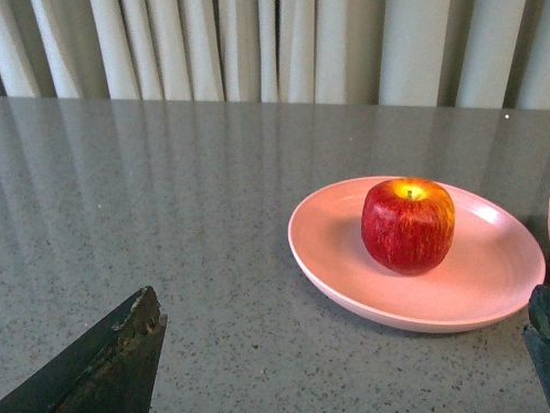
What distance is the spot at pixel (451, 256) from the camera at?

35.3 cm.

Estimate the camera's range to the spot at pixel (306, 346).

28.1 cm.

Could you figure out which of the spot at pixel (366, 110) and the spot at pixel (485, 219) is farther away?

The spot at pixel (366, 110).

